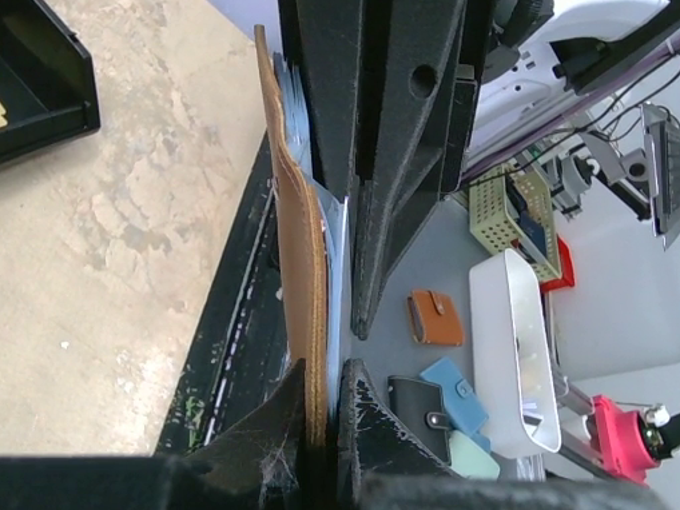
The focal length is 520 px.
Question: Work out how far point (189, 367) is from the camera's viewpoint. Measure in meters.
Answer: 0.473m.

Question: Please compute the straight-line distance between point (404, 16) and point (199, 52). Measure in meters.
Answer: Just about 0.591m.

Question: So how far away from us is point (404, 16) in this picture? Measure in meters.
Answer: 0.149m, roughly.

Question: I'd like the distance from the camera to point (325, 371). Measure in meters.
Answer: That's 0.112m.

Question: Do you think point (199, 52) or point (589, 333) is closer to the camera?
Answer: Point (199, 52) is nearer the lens.

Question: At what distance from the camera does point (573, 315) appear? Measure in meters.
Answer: About 3.027m from the camera.

